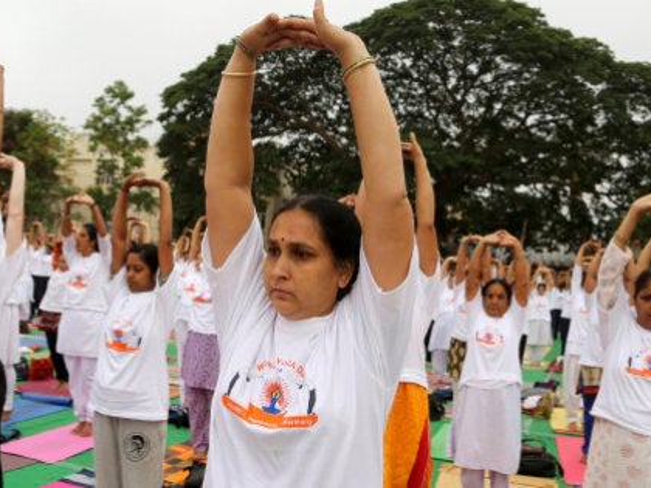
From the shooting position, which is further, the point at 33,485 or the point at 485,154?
the point at 485,154

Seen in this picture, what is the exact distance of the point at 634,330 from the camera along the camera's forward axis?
4.23m

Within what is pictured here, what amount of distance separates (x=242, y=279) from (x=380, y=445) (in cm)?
64

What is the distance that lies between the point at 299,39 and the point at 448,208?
75.4 ft

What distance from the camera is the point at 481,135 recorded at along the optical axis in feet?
79.5

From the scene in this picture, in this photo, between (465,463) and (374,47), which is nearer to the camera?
(465,463)

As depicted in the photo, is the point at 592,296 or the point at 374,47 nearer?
the point at 592,296

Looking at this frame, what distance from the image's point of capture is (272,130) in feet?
83.1

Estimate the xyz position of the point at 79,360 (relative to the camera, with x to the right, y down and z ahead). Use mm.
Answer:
(-2687, 1271, 7065)

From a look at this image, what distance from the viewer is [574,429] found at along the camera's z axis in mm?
8273

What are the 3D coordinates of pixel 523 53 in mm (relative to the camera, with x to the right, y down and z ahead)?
(6707, -6484, 22588)

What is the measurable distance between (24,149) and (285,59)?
1664cm

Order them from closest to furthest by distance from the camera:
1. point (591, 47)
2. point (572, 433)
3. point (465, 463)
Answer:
point (465, 463), point (572, 433), point (591, 47)

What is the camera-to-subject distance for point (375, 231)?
1.78 metres

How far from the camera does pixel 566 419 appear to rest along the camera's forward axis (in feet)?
28.2

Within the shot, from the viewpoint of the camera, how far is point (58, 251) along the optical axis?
389 inches

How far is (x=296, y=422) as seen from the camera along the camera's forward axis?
1.75 meters

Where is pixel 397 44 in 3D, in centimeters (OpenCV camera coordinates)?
(255, -712, 2347)

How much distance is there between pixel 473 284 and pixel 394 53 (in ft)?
64.9

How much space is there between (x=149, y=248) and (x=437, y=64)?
2104 cm

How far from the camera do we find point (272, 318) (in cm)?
198

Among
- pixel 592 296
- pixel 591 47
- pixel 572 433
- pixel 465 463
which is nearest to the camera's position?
pixel 465 463

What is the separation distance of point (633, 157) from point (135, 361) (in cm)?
2355
